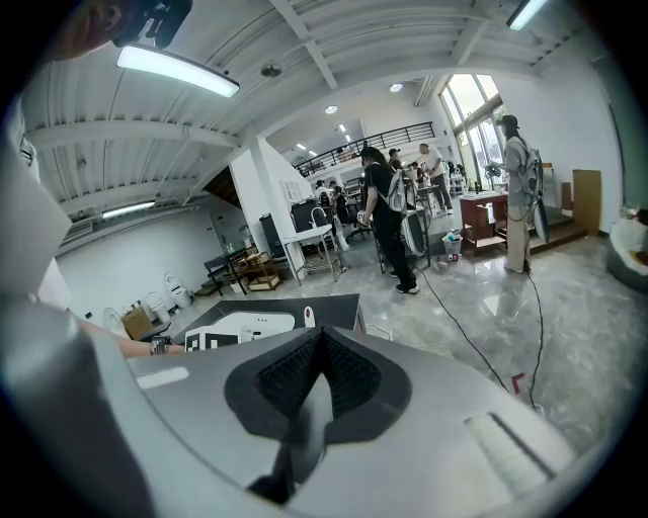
> camera distance: point x=458, y=256 less than point x=442, y=177?
[A] Yes [B] No
A
> Compare point x=266, y=162 with point x=408, y=293: which one is closer to the camera?
[A] point x=266, y=162 [B] point x=408, y=293
B
> How far does the camera sit from point x=362, y=252?
[A] 5.13 metres [B] 2.53 metres
B
> depth from camera for point x=252, y=127
[A] 21.64 metres [B] 4.51 metres [C] 2.06 metres [D] 9.88 metres
C
> Can you estimate how far point x=458, y=256 is from point x=442, y=177?
[A] 1.44 metres [B] 2.10 metres
B
> What's the camera's distance to point x=324, y=272?
[A] 1.48 metres [B] 2.77 metres
B
